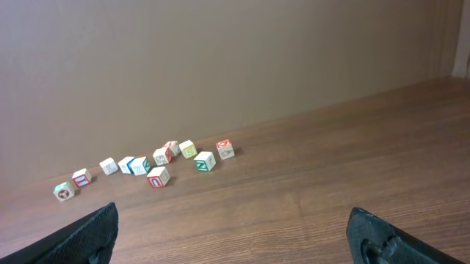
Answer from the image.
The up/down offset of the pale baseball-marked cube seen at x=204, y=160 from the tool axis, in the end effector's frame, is 18cm down.
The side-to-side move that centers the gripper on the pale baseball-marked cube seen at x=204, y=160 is 6cm left.
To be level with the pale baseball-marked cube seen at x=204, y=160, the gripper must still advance 34cm.
